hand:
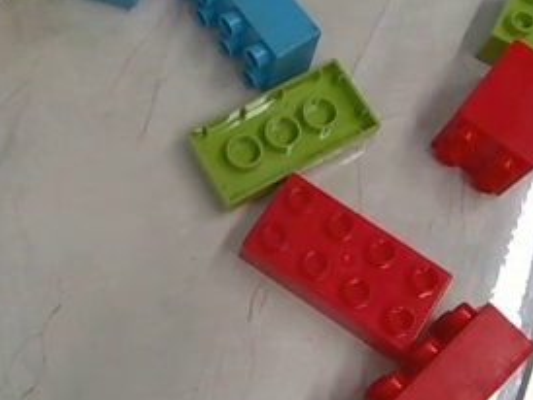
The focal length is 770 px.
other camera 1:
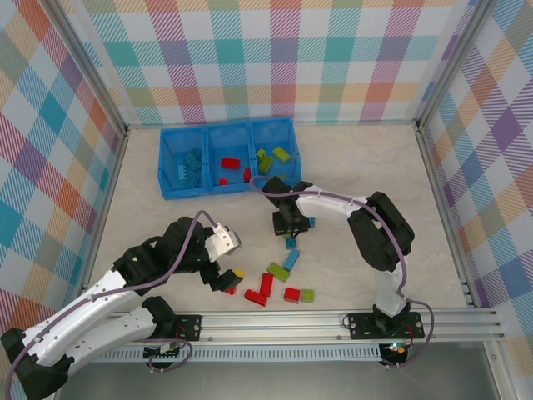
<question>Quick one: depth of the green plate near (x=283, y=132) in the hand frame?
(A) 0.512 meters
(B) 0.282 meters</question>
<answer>B</answer>
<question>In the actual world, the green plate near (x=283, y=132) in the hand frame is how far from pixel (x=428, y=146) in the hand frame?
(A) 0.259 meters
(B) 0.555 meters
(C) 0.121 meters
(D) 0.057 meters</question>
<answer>D</answer>
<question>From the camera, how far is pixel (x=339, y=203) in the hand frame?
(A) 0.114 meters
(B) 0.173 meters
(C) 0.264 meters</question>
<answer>C</answer>
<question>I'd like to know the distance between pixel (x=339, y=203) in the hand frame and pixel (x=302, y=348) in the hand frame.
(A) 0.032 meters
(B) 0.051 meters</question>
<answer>B</answer>
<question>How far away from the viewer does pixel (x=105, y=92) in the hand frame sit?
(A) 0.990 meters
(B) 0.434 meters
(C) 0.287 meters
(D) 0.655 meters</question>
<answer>C</answer>
